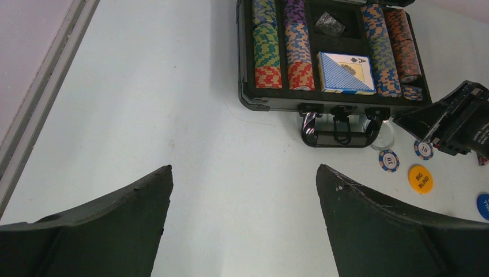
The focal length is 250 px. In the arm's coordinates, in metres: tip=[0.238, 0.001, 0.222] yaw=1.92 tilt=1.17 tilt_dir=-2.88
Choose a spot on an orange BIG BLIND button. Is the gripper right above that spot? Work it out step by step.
Orange BIG BLIND button: at (420, 175)
Where the gripper would land: (215, 195)
Error right in the picture: about 0.363 m
Error up in the picture: about 0.037 m
Picture right, in the arm's axes = (cos(yaw), sin(yaw)) = (cos(1.92), sin(1.92)) = (-0.342, 0.940)
Picture up, in the arm's axes = (-sin(yaw), cos(yaw)) = (-0.940, -0.342)
Move = error right * picture right + error up * picture up = 0.363 * (-0.342, 0.940) + 0.037 * (-0.940, -0.342) = (-0.159, 0.329) m
Goal = tip + move = (0.238, 0.001) + (-0.159, 0.329) = (0.079, 0.330) m
Length of the move = sqrt((-0.159)^2 + 0.329^2) = 0.365 m
Lined up (within 0.02 m)? 0.365 >= 0.02, so no
